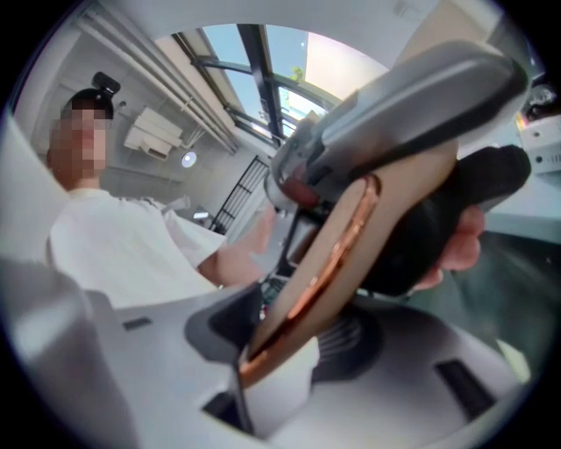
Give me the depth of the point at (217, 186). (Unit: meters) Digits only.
5.52

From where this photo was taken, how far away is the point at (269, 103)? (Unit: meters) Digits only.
1.85

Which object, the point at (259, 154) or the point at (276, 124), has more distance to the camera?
point at (259, 154)

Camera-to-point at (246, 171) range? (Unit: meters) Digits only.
5.39

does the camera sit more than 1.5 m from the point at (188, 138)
yes

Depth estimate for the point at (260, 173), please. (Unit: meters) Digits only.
5.40

